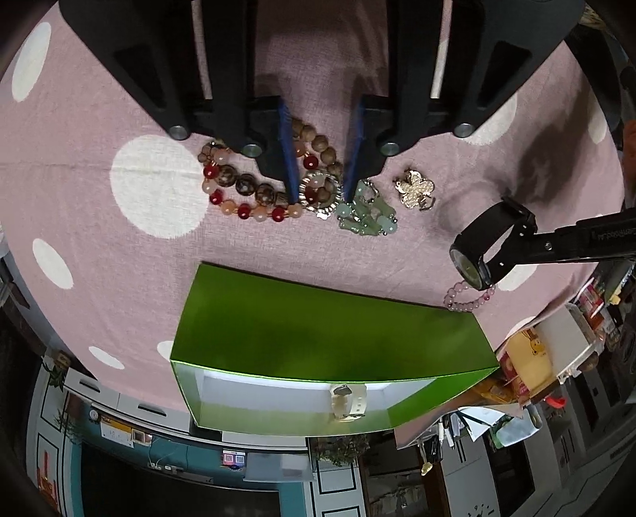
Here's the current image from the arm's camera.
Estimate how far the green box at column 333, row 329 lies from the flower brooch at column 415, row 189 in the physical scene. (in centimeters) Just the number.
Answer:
9.9
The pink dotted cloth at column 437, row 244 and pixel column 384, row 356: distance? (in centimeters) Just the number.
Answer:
8.8
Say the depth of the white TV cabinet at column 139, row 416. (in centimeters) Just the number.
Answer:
108.3
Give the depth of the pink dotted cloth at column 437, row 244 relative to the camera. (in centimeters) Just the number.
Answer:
16.7
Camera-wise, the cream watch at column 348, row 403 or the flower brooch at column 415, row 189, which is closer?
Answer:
flower brooch
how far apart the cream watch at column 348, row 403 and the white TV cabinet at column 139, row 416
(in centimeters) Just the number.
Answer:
181.7
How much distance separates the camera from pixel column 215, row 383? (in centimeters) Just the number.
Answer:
26.3
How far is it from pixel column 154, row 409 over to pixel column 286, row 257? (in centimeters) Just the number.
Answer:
189.0
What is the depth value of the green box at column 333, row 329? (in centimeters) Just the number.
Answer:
15.2
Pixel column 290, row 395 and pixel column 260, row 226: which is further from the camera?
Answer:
pixel column 290, row 395
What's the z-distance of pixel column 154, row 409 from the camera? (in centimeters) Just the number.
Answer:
118.7
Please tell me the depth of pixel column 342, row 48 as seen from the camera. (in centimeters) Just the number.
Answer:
8.3
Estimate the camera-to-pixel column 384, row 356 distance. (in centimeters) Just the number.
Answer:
14.8
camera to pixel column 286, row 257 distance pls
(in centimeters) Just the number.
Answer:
16.0
